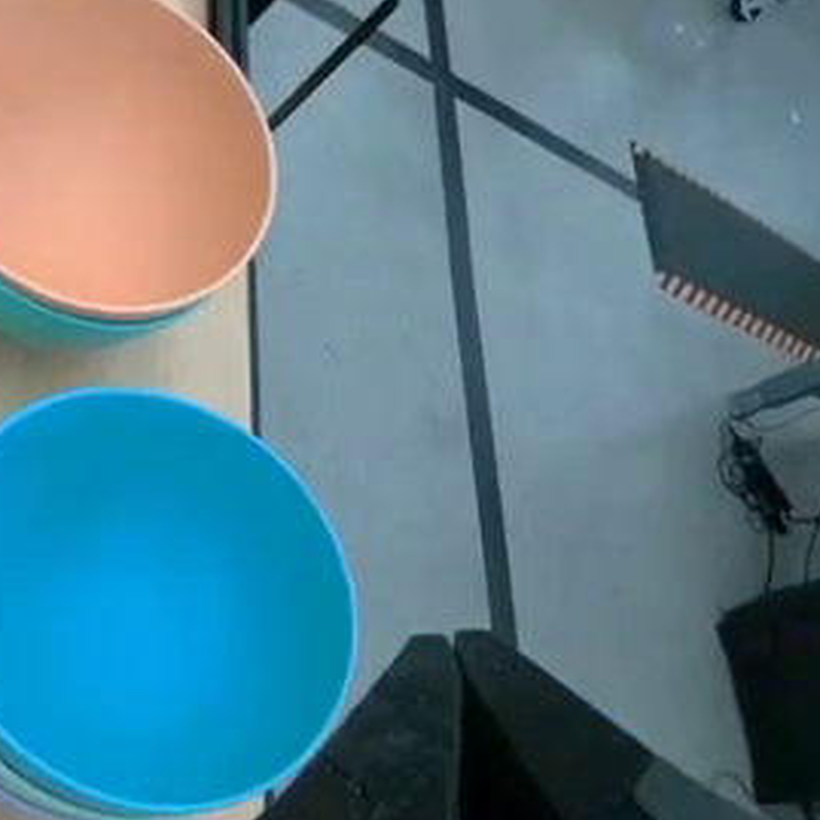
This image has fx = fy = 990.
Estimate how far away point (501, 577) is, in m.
1.911
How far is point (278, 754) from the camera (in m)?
0.333
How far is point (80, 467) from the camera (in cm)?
35.9
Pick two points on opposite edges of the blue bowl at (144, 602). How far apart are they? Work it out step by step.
Physical size ≈ 14.5 cm
Edge pixels: (141, 391), (141, 812)
Apparent size = 812 - 391 = 421 px
